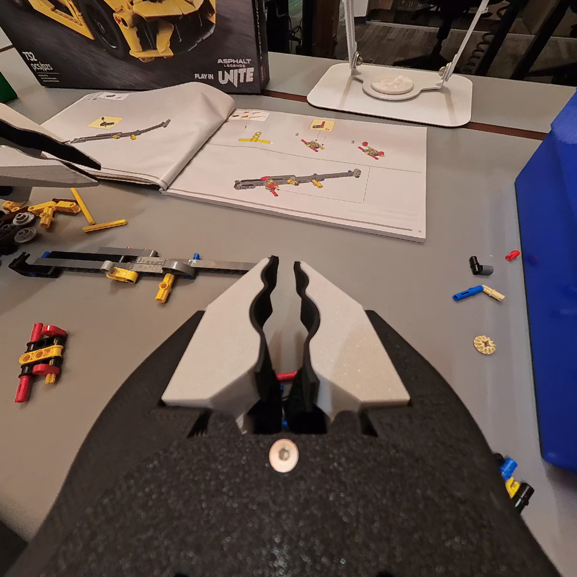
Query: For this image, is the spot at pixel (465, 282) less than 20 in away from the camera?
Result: Yep
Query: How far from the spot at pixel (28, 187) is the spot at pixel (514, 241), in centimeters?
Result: 41.5
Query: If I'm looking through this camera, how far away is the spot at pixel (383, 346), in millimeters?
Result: 80
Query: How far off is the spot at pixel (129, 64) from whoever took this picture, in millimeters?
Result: 369
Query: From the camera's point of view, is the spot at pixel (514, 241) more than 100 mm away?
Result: Yep
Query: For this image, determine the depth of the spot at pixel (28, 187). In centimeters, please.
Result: 19.7
